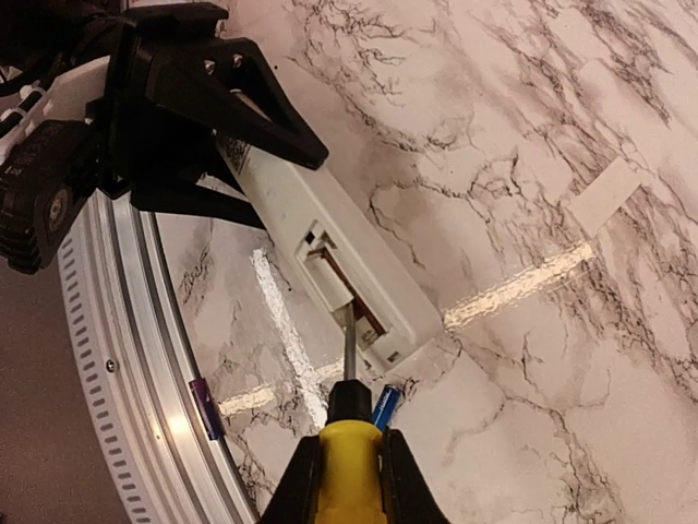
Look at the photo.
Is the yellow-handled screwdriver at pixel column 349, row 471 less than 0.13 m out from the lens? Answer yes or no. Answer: yes
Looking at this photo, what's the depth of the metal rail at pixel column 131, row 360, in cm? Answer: approx. 25.4 cm
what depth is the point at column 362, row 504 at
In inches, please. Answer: approx. 2.9 in
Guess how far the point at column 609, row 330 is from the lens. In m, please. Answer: approx. 0.183 m
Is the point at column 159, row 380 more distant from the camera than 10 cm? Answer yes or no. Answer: yes
